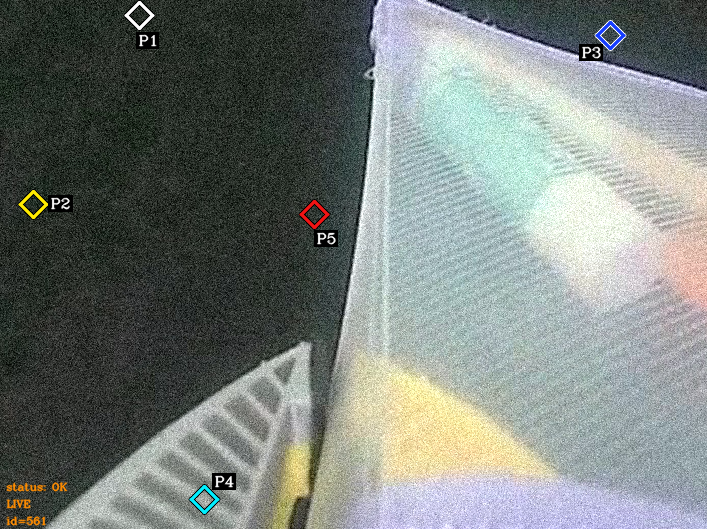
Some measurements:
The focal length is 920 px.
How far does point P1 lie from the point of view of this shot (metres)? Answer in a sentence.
Its depth is about 0.256 m.
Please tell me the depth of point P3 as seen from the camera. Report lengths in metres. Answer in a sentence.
I'd estimate 0.267 m.
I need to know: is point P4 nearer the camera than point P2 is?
Yes
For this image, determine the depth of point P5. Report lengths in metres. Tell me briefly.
0.264 m or so.
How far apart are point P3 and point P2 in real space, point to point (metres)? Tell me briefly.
0.170 m or so.
